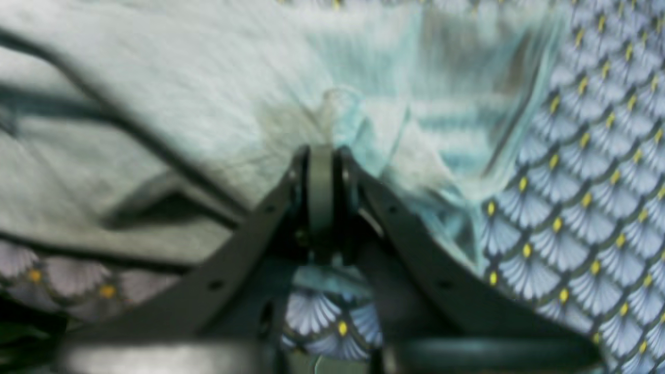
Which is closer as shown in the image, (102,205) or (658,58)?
(102,205)

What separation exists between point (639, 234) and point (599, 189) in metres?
0.033

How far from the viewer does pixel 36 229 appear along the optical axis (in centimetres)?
14.2

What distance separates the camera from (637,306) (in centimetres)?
15.6

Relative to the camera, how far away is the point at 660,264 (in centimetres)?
16.2

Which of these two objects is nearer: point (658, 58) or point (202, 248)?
point (202, 248)

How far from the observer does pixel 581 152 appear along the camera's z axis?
0.574 ft

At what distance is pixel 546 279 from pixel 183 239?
0.640ft

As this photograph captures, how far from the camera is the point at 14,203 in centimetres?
14.2

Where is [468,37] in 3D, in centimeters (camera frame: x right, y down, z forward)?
(7.2, -8.1, 15.2)

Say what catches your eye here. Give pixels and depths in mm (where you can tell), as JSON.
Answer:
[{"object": "T-shirt", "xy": [181, 104]}, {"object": "tablecloth", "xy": [582, 208], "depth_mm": 166}]

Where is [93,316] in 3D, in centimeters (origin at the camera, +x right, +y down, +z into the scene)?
(-11.7, 6.3, 13.7)

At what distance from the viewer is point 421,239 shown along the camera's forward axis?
0.070 m

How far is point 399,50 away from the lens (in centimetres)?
14.7

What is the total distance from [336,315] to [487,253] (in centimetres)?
9.0

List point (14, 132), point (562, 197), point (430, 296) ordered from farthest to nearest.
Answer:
point (562, 197)
point (14, 132)
point (430, 296)

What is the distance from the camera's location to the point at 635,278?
0.159 meters
